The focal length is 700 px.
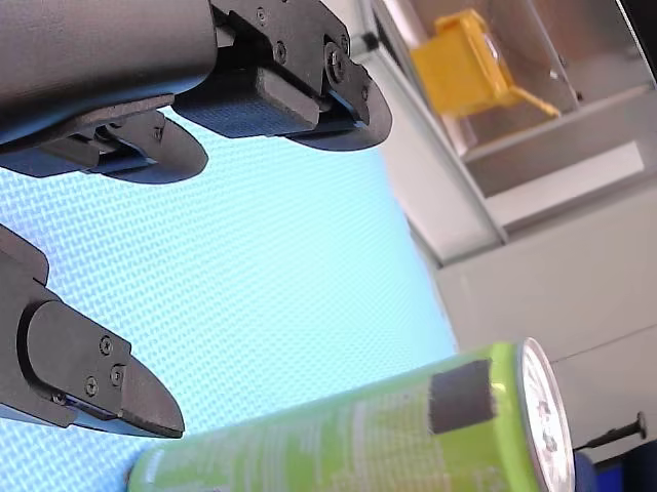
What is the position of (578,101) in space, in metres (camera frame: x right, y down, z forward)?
(1.170, -0.701, 2.383)

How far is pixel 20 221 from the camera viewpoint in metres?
0.232

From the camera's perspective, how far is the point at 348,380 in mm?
406

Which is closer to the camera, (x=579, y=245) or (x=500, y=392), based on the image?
(x=500, y=392)

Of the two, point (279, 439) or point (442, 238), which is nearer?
point (279, 439)

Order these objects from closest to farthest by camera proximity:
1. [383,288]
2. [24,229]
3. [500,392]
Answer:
[500,392] < [24,229] < [383,288]

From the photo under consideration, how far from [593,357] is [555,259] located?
39.4cm

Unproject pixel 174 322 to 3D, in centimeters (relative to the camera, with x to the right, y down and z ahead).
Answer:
(-4.4, 1.7, 28.8)

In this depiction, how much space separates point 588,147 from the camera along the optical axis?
247.0cm

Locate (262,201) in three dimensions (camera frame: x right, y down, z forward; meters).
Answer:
(-0.010, -0.045, 0.392)

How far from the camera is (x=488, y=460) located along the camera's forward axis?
160mm

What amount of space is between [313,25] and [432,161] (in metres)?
2.148

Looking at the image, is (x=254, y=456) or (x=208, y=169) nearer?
(x=254, y=456)

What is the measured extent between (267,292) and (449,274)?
2191 mm

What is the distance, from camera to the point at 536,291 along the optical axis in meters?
2.332

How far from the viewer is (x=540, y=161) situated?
2576mm

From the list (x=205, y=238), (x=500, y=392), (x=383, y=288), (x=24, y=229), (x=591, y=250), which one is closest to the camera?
(x=500, y=392)

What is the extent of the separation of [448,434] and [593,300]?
91.99 inches

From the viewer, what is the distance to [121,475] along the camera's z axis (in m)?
0.232

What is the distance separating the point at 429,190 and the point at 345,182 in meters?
1.897

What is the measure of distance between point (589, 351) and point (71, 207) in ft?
7.789

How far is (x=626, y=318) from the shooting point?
219.6 cm

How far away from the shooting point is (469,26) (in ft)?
6.633
